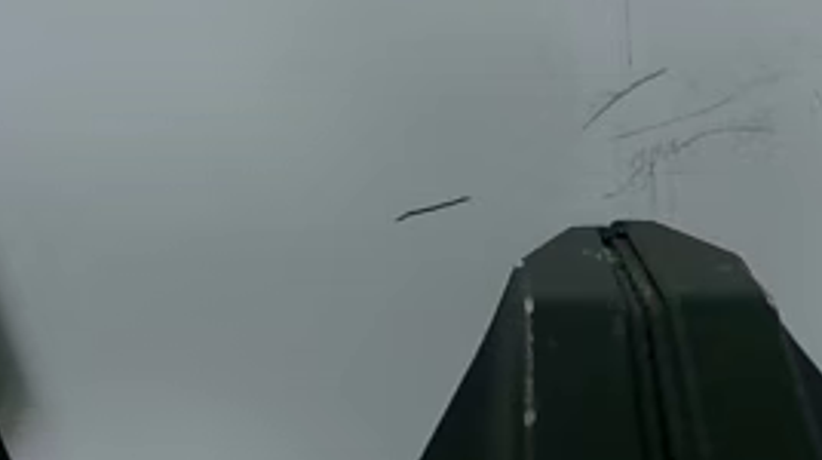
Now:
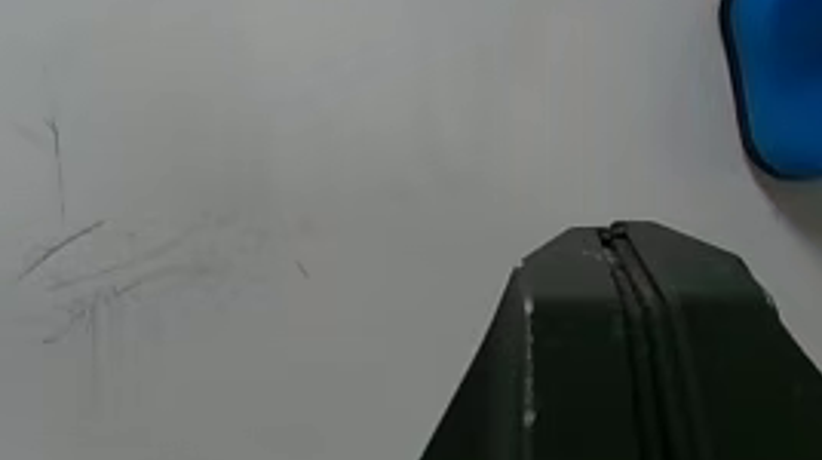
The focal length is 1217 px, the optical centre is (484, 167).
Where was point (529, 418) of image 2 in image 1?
on the gripper
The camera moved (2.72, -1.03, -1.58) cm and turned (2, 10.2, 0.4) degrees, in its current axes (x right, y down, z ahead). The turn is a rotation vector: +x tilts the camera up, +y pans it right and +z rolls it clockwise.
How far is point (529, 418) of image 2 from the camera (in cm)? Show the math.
In image 1: it moves with the camera, so can't triangulate
Estimated depth ≈ 6.8 cm
